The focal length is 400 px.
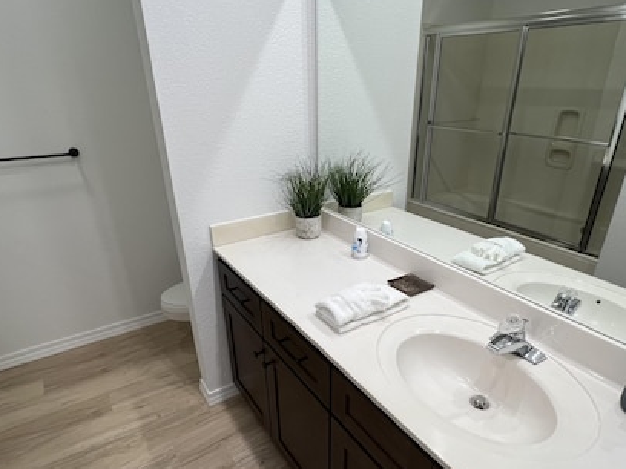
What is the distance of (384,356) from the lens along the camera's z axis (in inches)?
38.6

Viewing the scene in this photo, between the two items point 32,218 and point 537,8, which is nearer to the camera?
point 537,8

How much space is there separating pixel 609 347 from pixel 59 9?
2.49 meters

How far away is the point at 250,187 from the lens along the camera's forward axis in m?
1.72

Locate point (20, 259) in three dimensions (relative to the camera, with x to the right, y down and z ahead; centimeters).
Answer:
(-151, 14, 214)

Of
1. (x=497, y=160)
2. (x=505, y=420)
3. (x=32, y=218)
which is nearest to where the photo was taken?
(x=505, y=420)

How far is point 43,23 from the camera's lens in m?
1.95

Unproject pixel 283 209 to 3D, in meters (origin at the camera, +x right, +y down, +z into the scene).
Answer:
(-0.13, -0.11, 1.85)

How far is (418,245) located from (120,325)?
6.51 feet

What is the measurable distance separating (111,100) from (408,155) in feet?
5.23

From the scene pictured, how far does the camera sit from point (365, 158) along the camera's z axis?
1.71 metres

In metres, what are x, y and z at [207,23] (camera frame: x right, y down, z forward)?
(-0.36, -0.72, 1.47)

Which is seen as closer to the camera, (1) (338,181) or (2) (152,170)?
(1) (338,181)

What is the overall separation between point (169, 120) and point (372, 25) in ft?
2.82

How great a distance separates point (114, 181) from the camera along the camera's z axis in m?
2.27

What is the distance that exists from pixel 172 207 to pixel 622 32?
1477 millimetres

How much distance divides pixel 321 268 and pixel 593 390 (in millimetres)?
901

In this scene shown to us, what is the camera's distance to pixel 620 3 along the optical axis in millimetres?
866

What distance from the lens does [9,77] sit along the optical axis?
193 cm

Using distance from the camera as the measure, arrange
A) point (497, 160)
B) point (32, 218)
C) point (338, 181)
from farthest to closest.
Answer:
point (32, 218)
point (338, 181)
point (497, 160)

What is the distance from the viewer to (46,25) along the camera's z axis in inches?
76.8

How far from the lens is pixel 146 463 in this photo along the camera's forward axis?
161 centimetres

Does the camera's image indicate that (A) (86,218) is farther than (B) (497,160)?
Yes
